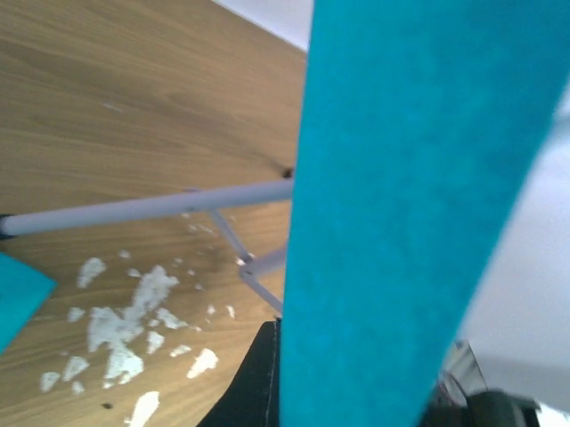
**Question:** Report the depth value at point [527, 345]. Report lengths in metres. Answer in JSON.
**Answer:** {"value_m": 0.709}

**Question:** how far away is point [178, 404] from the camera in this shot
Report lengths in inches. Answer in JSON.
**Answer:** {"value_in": 11.5}

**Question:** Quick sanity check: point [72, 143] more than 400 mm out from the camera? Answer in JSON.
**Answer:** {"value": false}

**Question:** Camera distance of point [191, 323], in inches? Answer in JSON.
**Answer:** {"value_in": 13.0}

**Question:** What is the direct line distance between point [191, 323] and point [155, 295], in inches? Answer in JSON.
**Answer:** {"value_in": 1.7}

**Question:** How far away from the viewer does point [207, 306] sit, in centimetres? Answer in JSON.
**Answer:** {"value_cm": 34.7}

